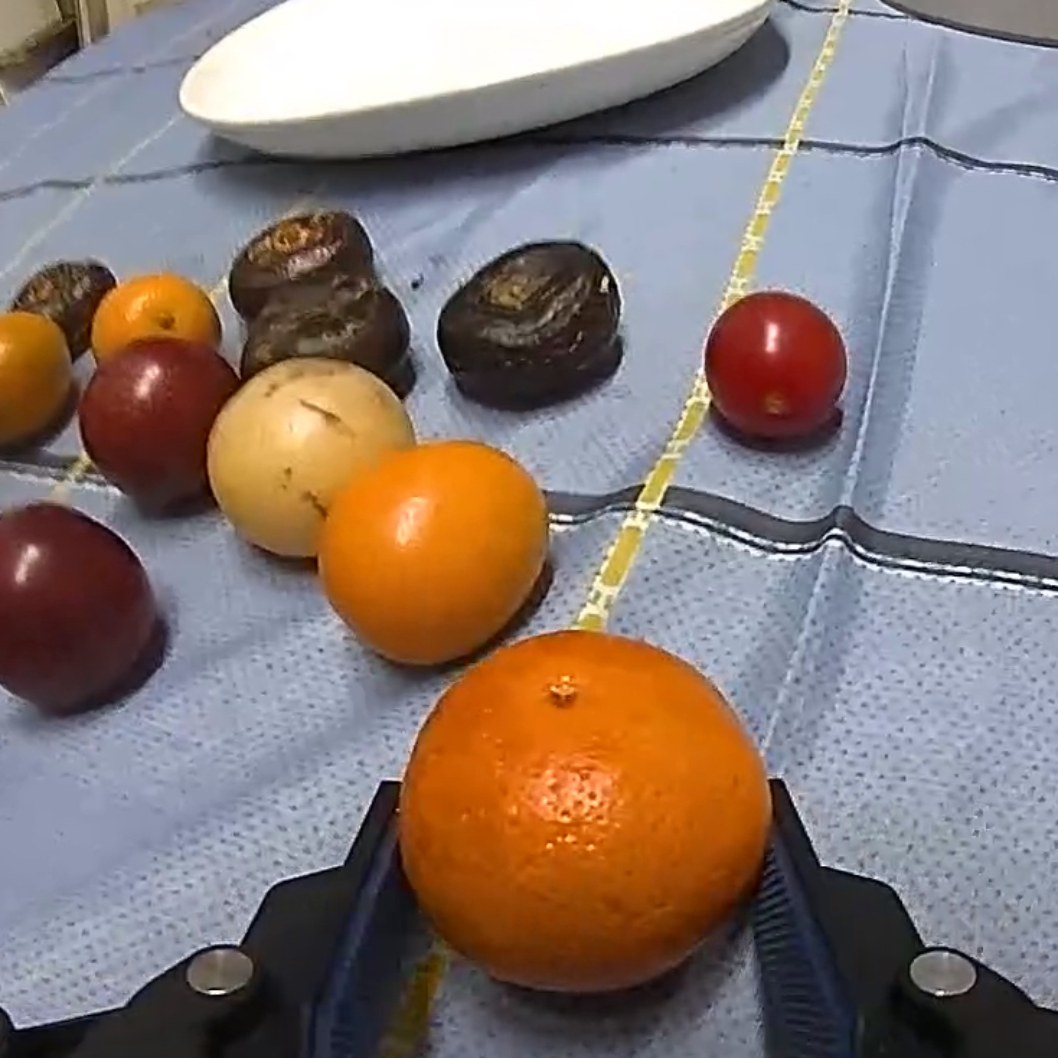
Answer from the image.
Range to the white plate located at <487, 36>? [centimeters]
34.9 cm
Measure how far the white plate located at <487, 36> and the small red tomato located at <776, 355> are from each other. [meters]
0.291 m
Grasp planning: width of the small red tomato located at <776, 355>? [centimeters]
2.8 cm
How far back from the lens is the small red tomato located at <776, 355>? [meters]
0.160 m
